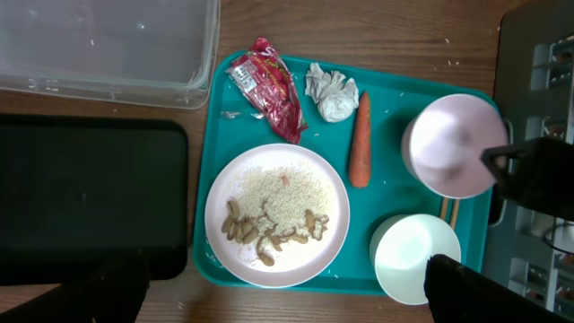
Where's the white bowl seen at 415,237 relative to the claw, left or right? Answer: right
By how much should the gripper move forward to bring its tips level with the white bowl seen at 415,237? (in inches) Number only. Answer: 9.5
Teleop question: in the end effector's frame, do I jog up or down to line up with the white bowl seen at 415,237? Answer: down
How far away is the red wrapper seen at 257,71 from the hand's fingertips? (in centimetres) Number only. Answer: 31.3
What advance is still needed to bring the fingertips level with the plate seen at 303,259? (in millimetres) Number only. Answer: 223
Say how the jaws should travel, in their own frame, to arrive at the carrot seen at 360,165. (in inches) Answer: right: 3.7 / down: 3.9 / forward: 10.6
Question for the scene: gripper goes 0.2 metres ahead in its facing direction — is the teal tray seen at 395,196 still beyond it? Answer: yes
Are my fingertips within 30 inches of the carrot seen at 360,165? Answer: yes
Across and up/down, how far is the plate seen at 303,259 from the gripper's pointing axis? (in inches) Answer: right: 0.8 / down: 8.6
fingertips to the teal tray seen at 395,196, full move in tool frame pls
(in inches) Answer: right: 6.1 / down: 6.1 / forward: 11.1
